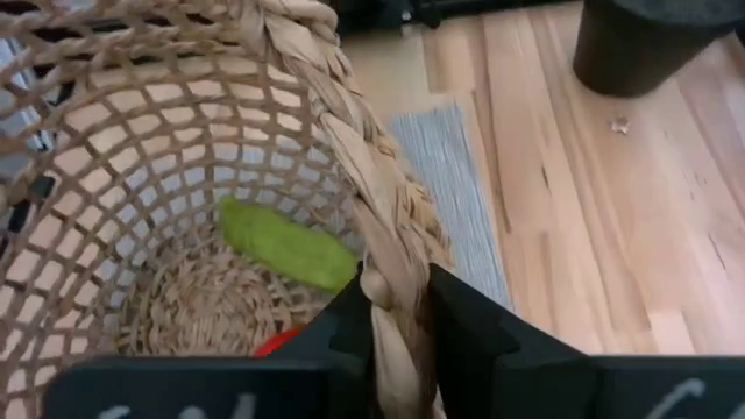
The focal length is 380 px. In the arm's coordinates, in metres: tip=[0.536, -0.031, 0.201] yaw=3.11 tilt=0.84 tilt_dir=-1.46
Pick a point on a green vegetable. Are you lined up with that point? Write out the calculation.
Green vegetable: pixel (285, 247)
Going straight down, the gripper lands at: (407, 275)
Gap right in the image: about -0.092 m
Gap up in the image: about 0.064 m
Image right, in the arm's axes = (cos(yaw), sin(yaw)) = (cos(3.11), sin(3.11)) = (-1.000, 0.032)
Image up, in the arm's axes = (-sin(yaw), cos(yaw)) = (-0.032, -1.000)
Move = gap right * image right + gap up * image up = -0.092 * (-1.000, 0.032) + 0.064 * (-0.032, -1.000) = (0.090, -0.067) m
Target = tip + move = (0.536, -0.031) + (0.090, -0.067) = (0.626, -0.098) m
Distance to move = sqrt(0.090^2 + (-0.067)^2) = 0.112 m
Lined up (within 0.02 m)? 0.112 >= 0.02, so no
